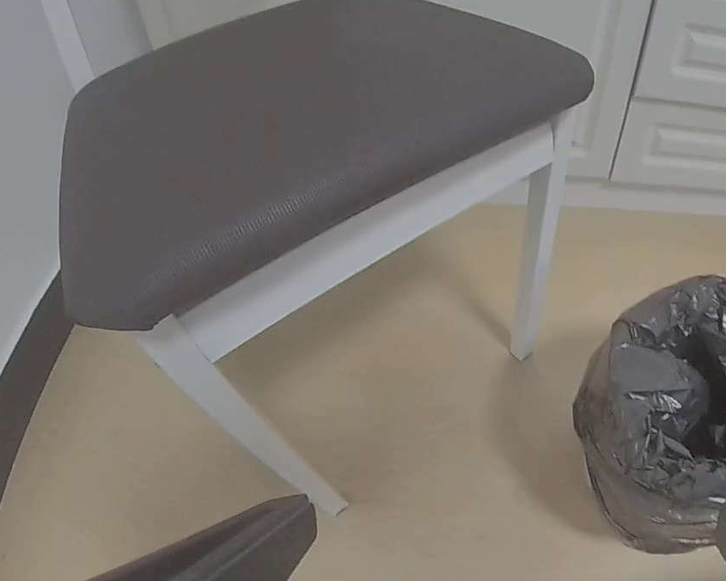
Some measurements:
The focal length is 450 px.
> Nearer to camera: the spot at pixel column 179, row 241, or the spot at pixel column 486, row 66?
The spot at pixel column 179, row 241.
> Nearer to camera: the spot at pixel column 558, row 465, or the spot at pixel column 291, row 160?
The spot at pixel column 291, row 160.
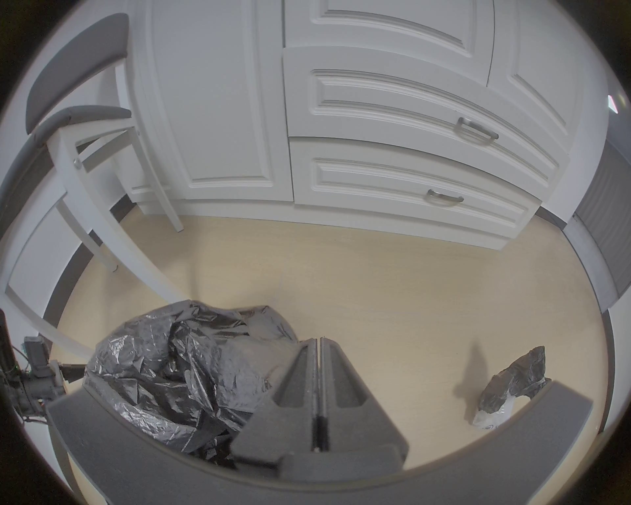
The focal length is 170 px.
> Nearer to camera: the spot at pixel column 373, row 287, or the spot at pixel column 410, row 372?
The spot at pixel column 410, row 372.
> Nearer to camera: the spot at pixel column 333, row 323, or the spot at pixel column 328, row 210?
The spot at pixel column 333, row 323.
